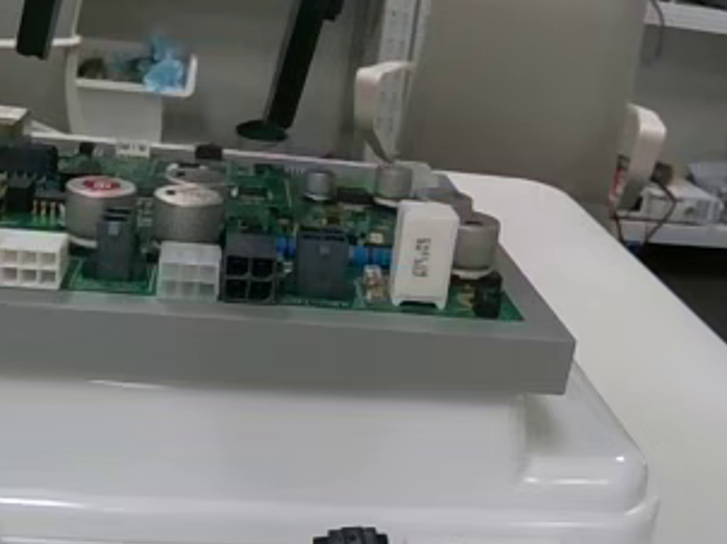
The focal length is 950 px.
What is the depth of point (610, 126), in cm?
196.1
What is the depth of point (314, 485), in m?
0.243
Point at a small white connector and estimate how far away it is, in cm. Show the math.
Location: (176, 268)
Edge pixels: (160, 270), (220, 270)
Span in pixels = 220 - 160 = 60 px
Actual span ≈ 1.4 cm
Distance from the camera = focal length * actual span / span in pixels = 950 * 1.4 / 60 = 22.2 cm
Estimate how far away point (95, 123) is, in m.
2.537
